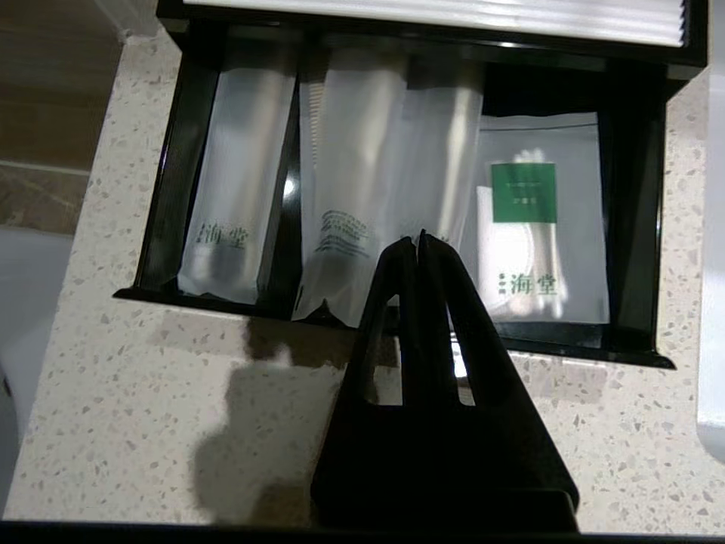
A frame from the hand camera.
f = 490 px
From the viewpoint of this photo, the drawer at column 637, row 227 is 20.2 cm away.
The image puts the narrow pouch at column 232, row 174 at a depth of 22.5 cm.
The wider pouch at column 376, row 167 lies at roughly 21.9 cm from the camera.
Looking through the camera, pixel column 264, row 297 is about 22.3 cm away.
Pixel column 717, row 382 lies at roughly 34.1 cm from the camera.
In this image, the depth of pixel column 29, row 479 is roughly 23.5 cm.
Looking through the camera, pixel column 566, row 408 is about 22.4 cm away.
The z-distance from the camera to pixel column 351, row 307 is 19.1 cm.
